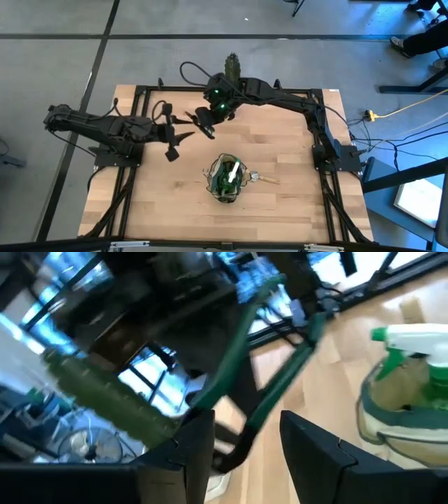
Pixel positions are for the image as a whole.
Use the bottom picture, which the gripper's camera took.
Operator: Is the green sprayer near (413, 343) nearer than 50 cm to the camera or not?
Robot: Yes.
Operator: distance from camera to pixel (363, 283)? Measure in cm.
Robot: 62.2 cm, roughly.
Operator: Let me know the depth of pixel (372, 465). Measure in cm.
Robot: Maybe 5.8 cm.
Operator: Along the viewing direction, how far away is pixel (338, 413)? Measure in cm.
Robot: Pixel (338, 413) sits about 42.2 cm away.
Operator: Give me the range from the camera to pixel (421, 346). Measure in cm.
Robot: The camera is 23.1 cm from pixel (421, 346).
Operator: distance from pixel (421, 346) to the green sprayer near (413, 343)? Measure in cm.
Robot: They're about 0.8 cm apart.
